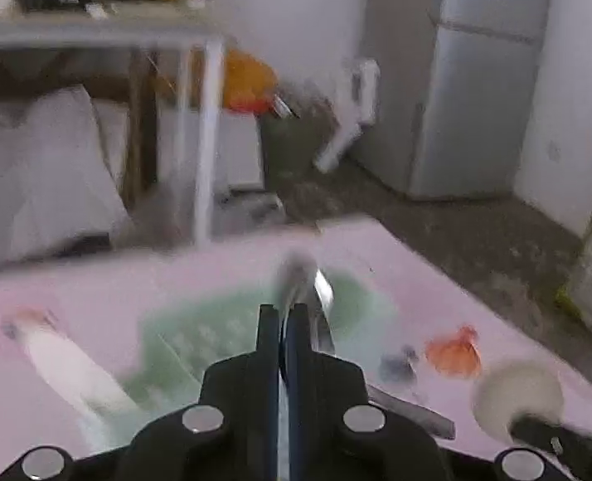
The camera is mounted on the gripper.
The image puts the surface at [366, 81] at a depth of 7 feet.
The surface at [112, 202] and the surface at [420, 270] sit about 4 feet from each other.
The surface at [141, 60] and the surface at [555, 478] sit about 6 feet from each other.
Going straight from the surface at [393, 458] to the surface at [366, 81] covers 8 feet.
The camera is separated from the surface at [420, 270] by 2 feet.
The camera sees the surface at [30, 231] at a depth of 4 feet.
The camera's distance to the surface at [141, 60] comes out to 5 feet.
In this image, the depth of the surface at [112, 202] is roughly 5 feet.
